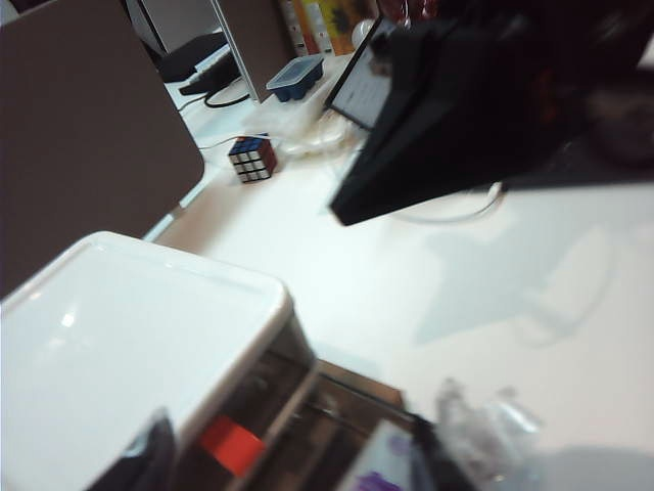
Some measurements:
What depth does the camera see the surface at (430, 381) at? Depth: 0.426 m.
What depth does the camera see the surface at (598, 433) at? Depth: 0.354 m.
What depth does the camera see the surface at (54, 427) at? Depth: 0.184 m.
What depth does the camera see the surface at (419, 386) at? Depth: 0.425 m.
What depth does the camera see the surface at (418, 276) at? Depth: 0.523 m.
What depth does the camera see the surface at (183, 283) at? Depth: 0.228 m.
